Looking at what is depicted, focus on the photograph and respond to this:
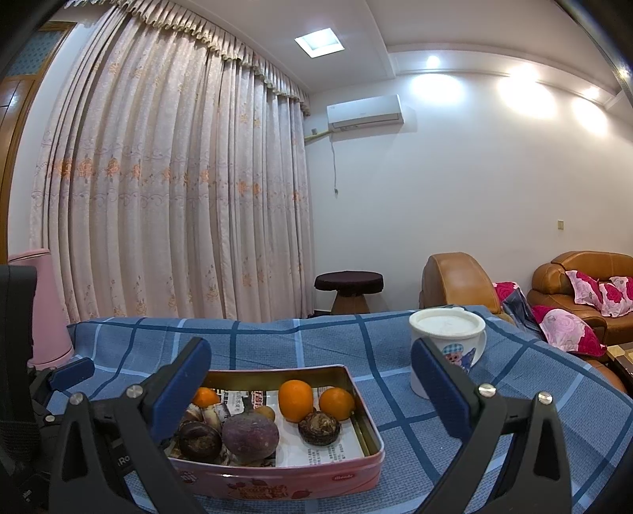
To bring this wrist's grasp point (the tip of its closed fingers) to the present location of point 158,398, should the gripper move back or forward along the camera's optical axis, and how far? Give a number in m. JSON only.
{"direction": "back", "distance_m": 0.067}

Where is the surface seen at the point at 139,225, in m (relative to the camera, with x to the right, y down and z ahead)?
(-0.880, -0.232, 1.017)

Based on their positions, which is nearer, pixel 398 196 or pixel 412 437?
pixel 412 437

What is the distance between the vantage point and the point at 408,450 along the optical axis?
169 mm

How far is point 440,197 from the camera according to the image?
2059mm

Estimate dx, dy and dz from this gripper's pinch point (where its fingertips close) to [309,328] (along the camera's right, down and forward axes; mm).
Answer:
(-1, 56, 249)

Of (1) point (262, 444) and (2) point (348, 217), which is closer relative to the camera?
(1) point (262, 444)

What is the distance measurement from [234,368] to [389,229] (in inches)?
90.68

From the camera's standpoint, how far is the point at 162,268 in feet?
3.762

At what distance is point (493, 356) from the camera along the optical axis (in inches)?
9.77

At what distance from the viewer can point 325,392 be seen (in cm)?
24.1

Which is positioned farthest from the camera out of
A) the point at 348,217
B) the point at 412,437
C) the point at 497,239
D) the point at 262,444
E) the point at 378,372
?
the point at 348,217

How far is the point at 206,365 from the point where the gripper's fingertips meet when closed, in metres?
0.058

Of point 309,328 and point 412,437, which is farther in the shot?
point 309,328

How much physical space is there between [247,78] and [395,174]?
170.8cm

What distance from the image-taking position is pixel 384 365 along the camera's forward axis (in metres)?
0.328

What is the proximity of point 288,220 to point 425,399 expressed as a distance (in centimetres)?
214.8

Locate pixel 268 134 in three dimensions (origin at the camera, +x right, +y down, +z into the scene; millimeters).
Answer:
(-379, -1263, 1968)

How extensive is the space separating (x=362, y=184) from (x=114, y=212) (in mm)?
2249

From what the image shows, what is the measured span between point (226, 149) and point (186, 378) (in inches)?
68.14

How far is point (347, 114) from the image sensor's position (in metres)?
2.174

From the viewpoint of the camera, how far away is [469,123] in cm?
173.2

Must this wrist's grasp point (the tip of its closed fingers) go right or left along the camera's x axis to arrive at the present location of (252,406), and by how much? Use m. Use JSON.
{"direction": "left", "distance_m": 0.053}

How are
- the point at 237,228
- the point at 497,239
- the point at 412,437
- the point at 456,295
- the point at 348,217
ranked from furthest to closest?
1. the point at 348,217
2. the point at 497,239
3. the point at 237,228
4. the point at 456,295
5. the point at 412,437

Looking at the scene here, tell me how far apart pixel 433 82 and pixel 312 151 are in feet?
5.526

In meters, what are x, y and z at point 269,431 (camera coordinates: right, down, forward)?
(-0.034, 0.138, 0.173)

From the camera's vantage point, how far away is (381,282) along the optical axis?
2.053 metres
